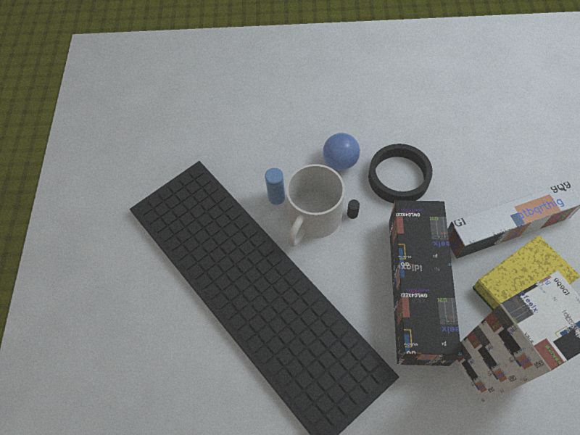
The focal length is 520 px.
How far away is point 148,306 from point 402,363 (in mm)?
352

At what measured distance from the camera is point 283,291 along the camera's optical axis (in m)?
0.712

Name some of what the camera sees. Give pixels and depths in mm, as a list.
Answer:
- cylinder [275,185]: 740 mm
- box [523,338]: 487 mm
- sponge [522,272]: 695 mm

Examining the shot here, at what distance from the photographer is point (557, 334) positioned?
48.1 cm

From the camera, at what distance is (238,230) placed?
29.77 inches

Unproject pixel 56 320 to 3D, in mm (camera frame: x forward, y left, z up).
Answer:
(723, 323, -143)

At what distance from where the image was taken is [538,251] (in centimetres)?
70.8

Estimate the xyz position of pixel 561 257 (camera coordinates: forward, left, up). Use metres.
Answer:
(0.702, -0.364, -0.054)

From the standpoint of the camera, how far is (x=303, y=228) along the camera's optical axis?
74.2 centimetres

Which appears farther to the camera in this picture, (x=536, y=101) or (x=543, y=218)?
(x=536, y=101)

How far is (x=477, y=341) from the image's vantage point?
584 millimetres

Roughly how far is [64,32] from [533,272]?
175.6cm

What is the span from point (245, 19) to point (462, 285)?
1.421 m

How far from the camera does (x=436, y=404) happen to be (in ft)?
2.146

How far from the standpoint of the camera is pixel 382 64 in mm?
910

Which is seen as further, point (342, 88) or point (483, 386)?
point (342, 88)

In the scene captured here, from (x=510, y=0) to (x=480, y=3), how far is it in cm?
10.5

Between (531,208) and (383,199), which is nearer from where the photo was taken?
(531,208)
